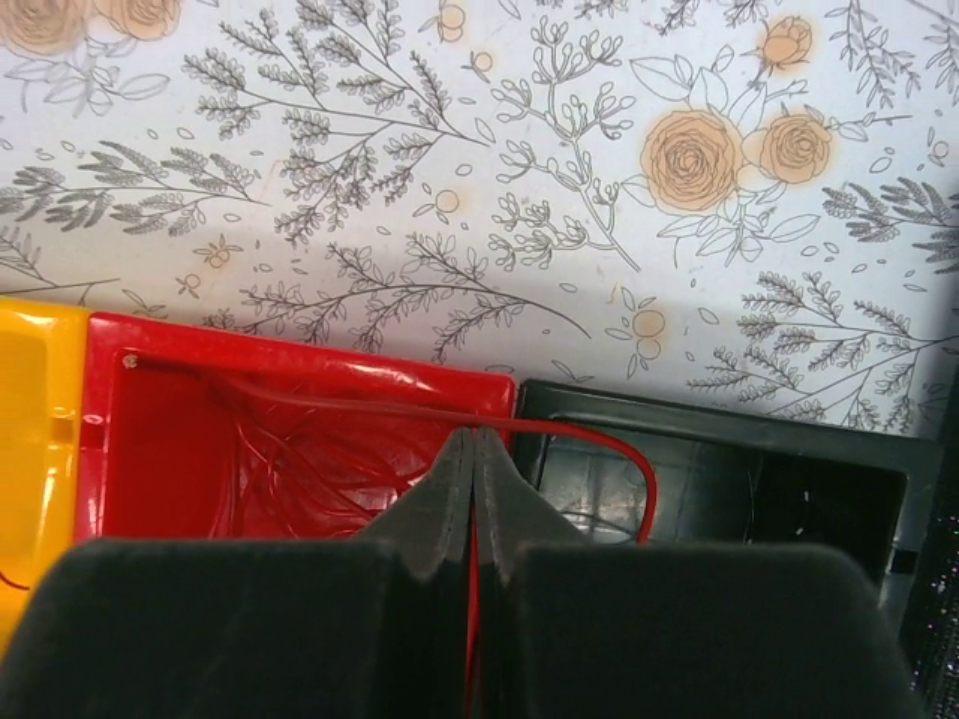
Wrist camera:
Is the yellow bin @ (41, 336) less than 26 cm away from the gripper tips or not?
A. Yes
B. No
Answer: A
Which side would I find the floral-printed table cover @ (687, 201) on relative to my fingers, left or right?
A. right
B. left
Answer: A
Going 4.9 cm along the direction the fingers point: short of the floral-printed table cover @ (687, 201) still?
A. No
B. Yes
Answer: B
